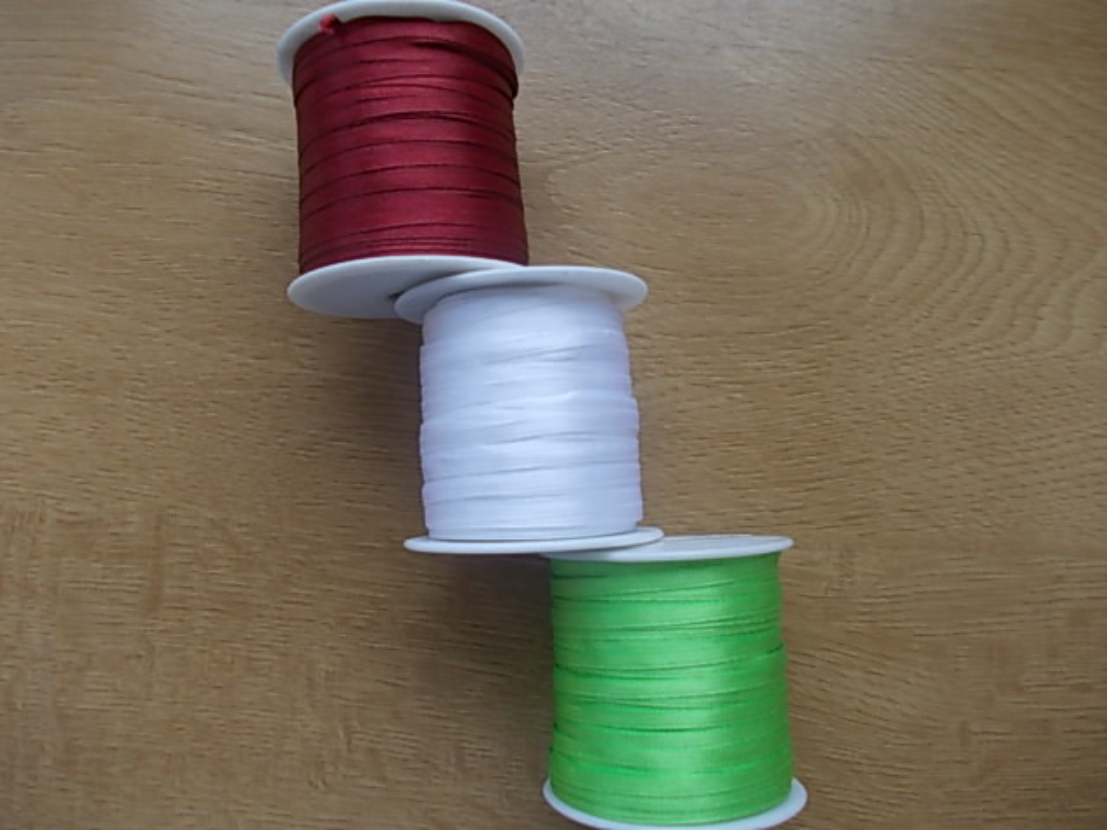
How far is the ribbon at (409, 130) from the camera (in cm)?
19.3
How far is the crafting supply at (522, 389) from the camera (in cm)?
18.7
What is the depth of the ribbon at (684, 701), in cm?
18.6
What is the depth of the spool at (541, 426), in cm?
18.7
